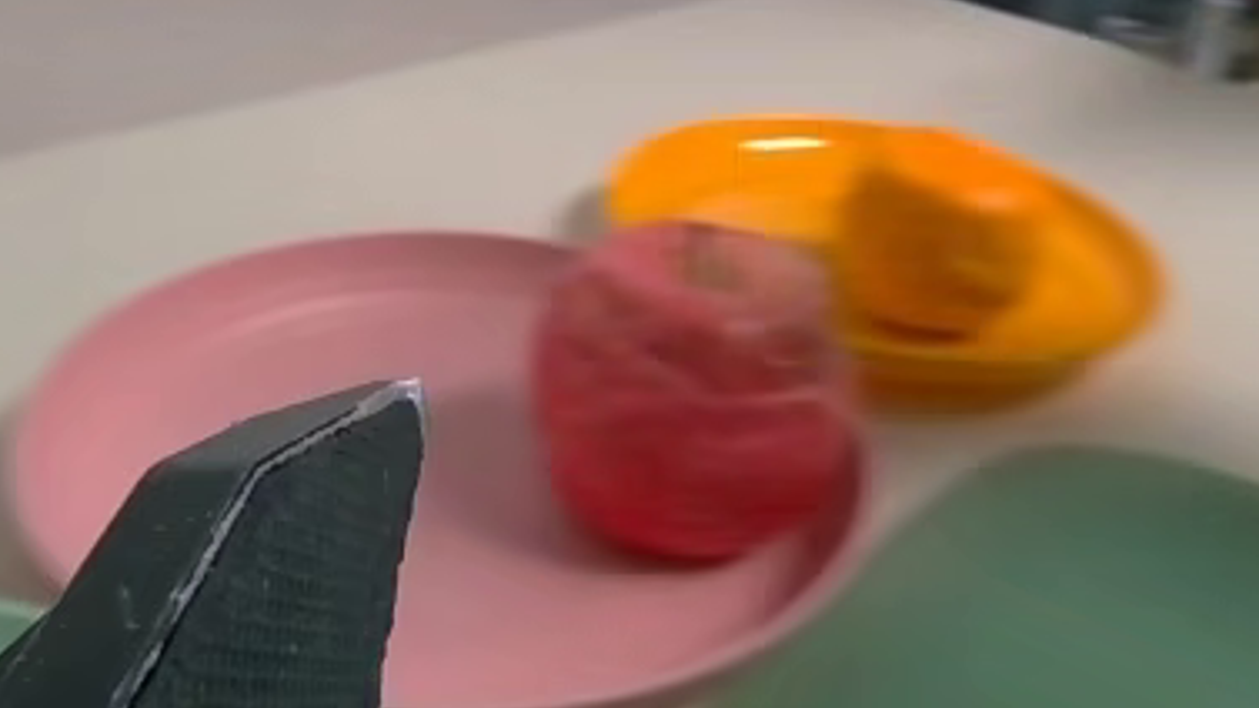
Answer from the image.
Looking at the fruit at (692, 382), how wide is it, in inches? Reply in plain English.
The width of the fruit at (692, 382) is 3 in.
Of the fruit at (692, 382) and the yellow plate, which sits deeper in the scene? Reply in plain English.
As for the fruit at (692, 382) and the yellow plate, the farther away is the yellow plate.
